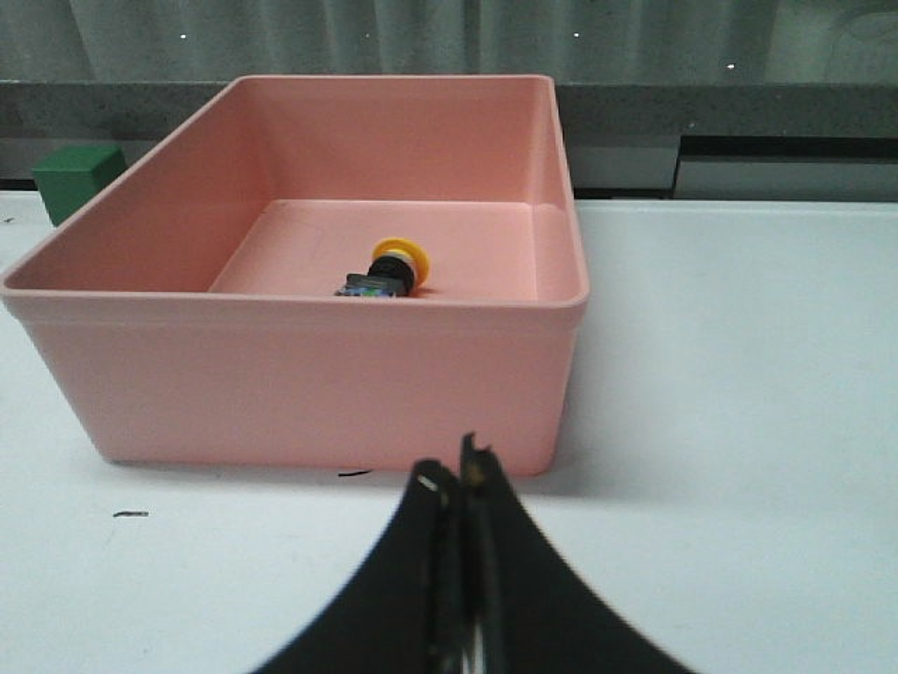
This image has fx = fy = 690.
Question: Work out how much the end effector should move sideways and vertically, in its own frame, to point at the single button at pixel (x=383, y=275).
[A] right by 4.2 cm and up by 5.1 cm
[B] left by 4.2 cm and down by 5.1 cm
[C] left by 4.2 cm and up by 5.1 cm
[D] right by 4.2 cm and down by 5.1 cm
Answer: B

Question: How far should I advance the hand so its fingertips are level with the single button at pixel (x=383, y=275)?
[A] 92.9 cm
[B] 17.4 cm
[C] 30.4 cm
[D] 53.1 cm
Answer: C

